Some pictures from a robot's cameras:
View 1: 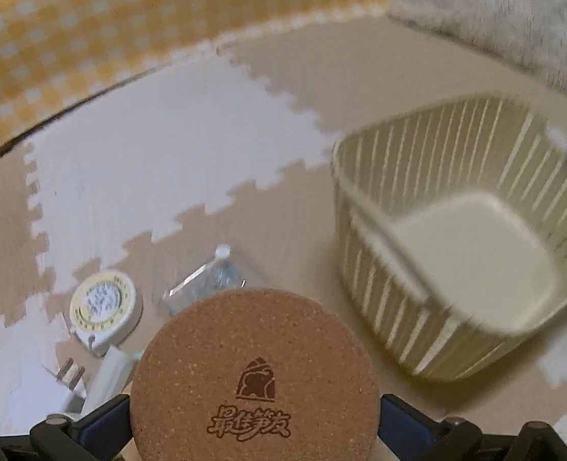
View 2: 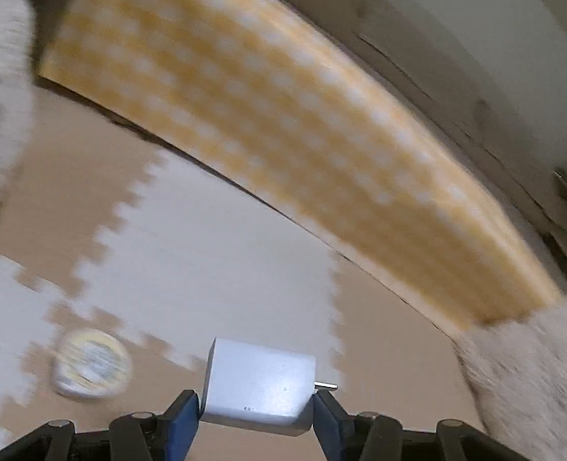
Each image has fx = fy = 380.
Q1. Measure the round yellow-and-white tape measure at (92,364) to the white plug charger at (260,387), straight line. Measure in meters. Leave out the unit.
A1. 0.158

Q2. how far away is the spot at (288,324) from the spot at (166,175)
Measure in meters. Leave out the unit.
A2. 0.237

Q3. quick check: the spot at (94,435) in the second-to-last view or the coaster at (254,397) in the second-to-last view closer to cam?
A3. spot at (94,435) in the second-to-last view

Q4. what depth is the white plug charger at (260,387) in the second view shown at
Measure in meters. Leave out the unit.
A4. 0.140

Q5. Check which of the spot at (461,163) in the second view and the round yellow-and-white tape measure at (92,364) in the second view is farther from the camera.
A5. spot at (461,163) in the second view

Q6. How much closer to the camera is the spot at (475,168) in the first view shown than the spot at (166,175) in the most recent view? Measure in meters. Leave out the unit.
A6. 0.181

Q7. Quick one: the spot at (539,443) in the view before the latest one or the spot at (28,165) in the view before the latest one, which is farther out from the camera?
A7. spot at (28,165) in the view before the latest one

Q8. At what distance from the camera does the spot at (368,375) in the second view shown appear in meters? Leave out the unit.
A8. 0.437

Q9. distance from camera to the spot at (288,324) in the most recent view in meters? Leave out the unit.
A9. 0.413

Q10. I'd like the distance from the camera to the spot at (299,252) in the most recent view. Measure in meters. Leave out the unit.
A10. 0.520

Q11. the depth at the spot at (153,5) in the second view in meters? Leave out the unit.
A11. 0.383

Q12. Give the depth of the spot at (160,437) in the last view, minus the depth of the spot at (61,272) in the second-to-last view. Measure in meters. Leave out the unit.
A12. -0.178

